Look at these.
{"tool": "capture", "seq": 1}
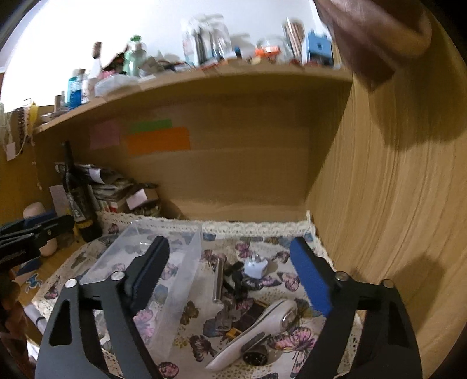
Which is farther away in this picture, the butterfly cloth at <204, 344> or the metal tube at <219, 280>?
The metal tube

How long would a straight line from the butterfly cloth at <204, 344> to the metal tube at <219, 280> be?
12.8 centimeters

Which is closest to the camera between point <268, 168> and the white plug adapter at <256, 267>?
The white plug adapter at <256, 267>

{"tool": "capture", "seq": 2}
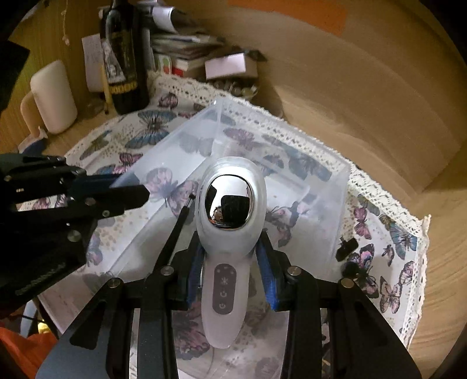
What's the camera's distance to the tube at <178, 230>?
17.1 centimeters

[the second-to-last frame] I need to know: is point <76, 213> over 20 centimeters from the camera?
Yes

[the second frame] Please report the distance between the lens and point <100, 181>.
10.1 centimeters

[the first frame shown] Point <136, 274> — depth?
6.9 centimeters

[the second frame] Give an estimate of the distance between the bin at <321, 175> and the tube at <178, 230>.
16.7 centimeters

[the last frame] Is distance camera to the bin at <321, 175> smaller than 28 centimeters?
Yes

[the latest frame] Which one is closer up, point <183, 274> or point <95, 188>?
Point <183, 274>

